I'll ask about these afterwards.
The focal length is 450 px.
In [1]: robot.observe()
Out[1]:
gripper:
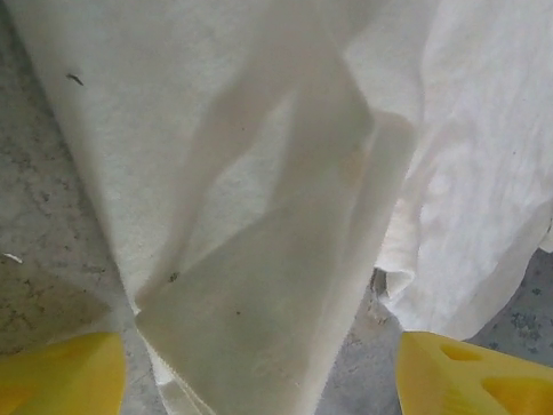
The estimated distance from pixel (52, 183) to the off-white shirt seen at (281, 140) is 4.8 centimeters.
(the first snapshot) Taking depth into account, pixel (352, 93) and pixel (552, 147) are 24.3 centimeters apart.
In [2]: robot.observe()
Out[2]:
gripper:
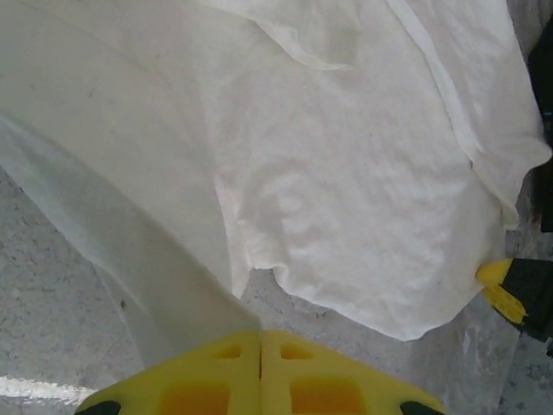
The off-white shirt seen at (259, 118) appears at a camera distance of 23.8 centimeters.
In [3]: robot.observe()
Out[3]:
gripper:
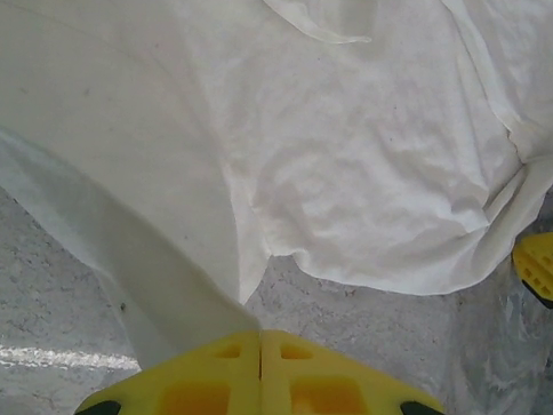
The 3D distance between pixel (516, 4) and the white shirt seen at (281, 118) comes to 28.3 centimeters.
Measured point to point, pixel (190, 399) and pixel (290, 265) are 19.4 centimeters apart.
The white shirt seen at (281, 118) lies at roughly 23.4 centimeters from the camera.
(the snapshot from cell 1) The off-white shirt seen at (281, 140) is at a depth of 9.7 centimeters.
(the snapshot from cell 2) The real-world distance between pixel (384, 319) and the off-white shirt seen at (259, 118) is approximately 22.5 centimeters.
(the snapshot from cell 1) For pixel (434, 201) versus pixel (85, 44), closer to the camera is pixel (85, 44).
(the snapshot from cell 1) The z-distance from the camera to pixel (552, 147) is 28.9 centimeters.
